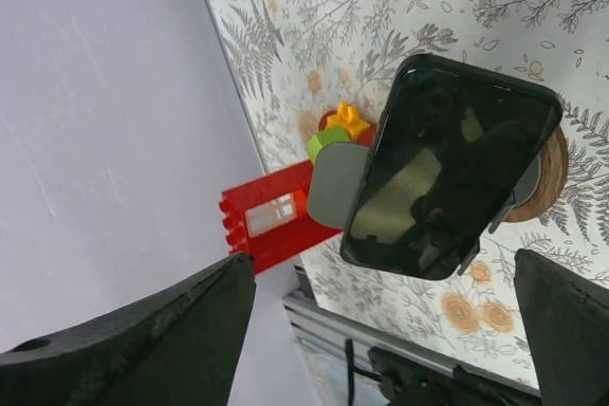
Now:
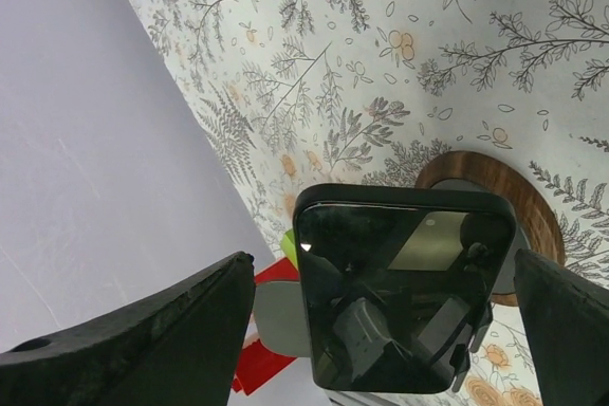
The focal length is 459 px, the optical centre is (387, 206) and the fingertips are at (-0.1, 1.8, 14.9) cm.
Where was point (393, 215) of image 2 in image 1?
[474, 90]
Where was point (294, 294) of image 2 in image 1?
[357, 160]
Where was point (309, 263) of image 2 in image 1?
[390, 124]
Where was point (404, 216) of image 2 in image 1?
[483, 92]
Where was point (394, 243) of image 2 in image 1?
[463, 117]
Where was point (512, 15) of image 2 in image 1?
out of view
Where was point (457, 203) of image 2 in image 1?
[528, 88]
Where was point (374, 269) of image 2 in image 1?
[441, 139]
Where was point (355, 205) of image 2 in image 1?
[453, 74]
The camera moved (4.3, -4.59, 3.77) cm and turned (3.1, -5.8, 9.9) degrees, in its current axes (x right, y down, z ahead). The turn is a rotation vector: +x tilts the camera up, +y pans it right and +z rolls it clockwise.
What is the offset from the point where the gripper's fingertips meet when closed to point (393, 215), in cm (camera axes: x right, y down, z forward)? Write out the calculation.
Same point in image 1: (474, 90)
Lens distortion: small
Without the rotation = (474, 90) rotated by (-3.1, 5.8, -9.9) degrees = (502, 96)
Disparity in y = 96 - 215 = -119 px
Pixels from centre = 96 - 206 = -110 px
Depth = (focal length × move down - pixels from centre × move ahead) / disparity = (459 × (-4.59) - (-110) × 3.77) / (-119) = (-2106.81 - (-414.7)) / (-119) = -1692.11 / (-119) = 14.2 cm
Right of the camera = (x - centre x) × depth / focal length = (393 - 387) × 14.2 / 459 = 0.2 cm
Down from the camera = (y - centre y) × depth / focal length = (215 - 206) × 14.2 / 459 = 0.3 cm
From the fingertips = (right, down, depth) - fingertips = (0.2, 0.3, 14.2) - (-0.1, 1.8, 14.9) = (0.3, -1.5, -0.7) cm
If I closed now, would that point be between the fingertips? maybe
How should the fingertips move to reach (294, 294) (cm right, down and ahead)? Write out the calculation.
Same point in image 1: (357, 160)
Lens distortion: small
Without the rotation = (357, 160) rotated by (-3.1, 5.8, -9.9) degrees = (398, 187)
Disparity in y = 187 - 294 = -107 px
Pixels from centre = 187 - 206 = -19 px
Depth = (focal length × move down - pixels from centre × move ahead) / disparity = (459 × (-4.59) - (-19) × 3.77) / (-107) = (-2106.81 - (-71.63)) / (-107) = -2035.18 / (-107) = 19.0 cm
Right of the camera = (x - centre x) × depth / focal length = (294 - 387) × 19.0 / 459 = -3.8 cm
Down from the camera = (y - centre y) × depth / focal length = (294 - 206) × 19.0 / 459 = 3.6 cm
From the fingertips = (right, down, depth) - fingertips = (-3.8, 3.6, 19.0) - (-0.1, 1.8, 14.9) = (-3.7, 1.8, 4.1) cm
If I closed now, would that point be between the fingertips? no
